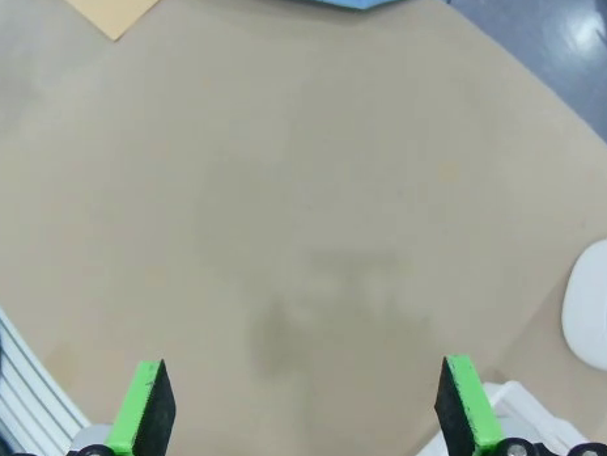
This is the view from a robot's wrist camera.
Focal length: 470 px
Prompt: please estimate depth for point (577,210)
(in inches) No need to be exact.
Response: 17 inches.

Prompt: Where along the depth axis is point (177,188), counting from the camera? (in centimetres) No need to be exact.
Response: 47 centimetres.

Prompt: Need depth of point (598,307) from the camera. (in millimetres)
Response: 345 millimetres.

